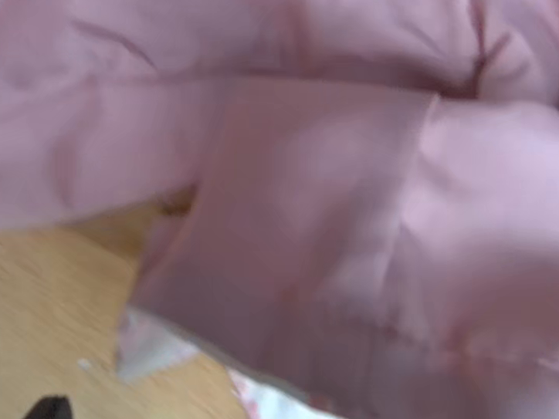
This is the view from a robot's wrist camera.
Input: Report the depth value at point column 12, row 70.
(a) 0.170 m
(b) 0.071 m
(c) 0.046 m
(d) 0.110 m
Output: (a)
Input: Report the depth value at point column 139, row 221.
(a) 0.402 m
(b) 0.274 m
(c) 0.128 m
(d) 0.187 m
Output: (d)
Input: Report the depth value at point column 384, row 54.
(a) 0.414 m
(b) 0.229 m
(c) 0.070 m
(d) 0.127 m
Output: (b)
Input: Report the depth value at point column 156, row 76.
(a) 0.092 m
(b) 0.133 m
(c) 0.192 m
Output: (c)
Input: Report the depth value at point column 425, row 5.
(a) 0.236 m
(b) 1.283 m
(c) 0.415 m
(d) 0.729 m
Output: (a)
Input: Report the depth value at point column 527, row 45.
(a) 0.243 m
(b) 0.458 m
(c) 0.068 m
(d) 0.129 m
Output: (a)
